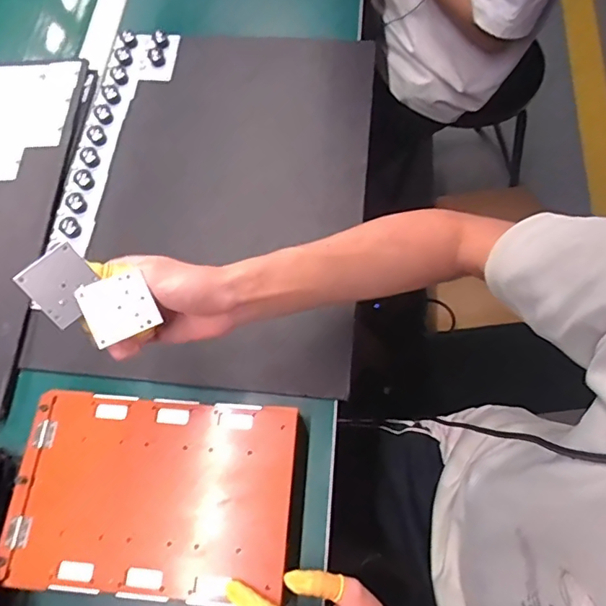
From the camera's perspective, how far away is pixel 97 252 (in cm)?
59.9

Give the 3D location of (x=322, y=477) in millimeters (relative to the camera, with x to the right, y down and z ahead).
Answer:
(19, 169, 498)

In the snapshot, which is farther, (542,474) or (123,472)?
(123,472)

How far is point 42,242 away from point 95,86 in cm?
23.7

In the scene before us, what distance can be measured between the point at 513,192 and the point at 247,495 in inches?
43.85

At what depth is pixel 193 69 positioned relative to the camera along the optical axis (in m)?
0.68

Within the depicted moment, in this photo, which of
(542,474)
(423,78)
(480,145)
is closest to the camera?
(542,474)

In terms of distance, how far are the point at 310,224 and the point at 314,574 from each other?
0.36 m

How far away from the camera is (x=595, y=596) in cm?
29.0

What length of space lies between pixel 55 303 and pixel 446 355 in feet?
2.49

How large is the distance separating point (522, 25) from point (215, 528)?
0.75 meters

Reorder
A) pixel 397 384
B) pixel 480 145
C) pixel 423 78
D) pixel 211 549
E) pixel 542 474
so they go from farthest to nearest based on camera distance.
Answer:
pixel 480 145 → pixel 397 384 → pixel 423 78 → pixel 211 549 → pixel 542 474

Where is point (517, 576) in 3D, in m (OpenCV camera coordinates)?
(0.158, 0.201, 0.379)

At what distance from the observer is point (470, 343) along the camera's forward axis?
3.124ft

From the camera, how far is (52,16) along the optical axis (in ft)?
2.62

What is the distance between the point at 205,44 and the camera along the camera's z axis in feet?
2.29

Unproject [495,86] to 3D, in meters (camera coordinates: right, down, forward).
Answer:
(0.326, -0.366, 0.868)

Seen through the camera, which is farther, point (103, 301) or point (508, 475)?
point (508, 475)

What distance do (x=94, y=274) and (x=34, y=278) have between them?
3.9cm

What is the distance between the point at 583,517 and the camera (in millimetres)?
301

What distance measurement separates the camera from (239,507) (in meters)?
0.45

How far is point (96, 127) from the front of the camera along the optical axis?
2.134 feet

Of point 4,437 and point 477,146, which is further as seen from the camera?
point 477,146
